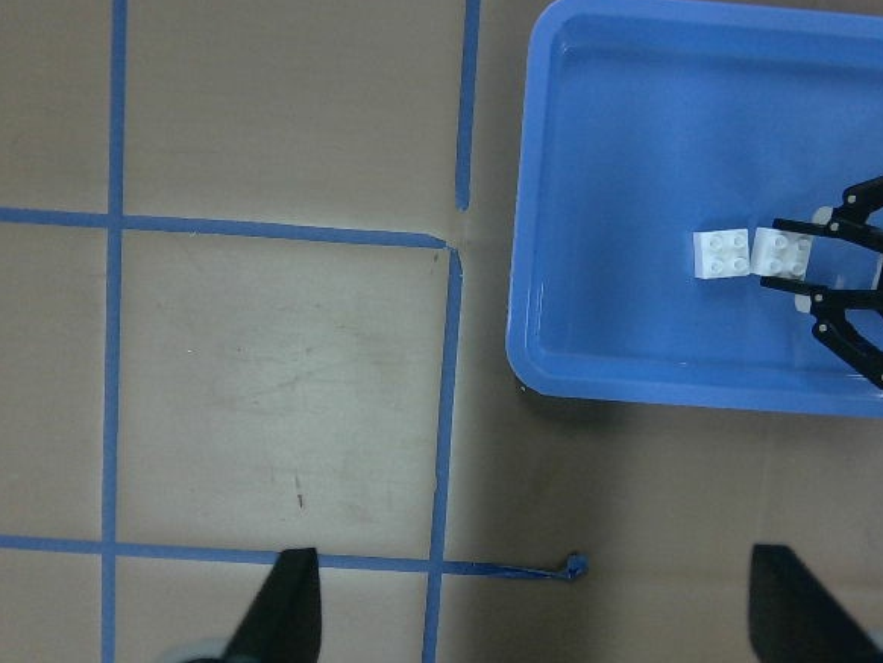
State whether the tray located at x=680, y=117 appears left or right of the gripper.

The answer is right.

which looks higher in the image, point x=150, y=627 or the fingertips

The fingertips are higher in the image.

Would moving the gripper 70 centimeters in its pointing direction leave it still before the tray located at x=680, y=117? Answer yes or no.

No

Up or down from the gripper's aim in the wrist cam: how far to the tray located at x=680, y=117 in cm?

Move 14.7 centimeters up.

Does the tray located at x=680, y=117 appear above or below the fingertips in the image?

In the image, the tray located at x=680, y=117 is above the fingertips.

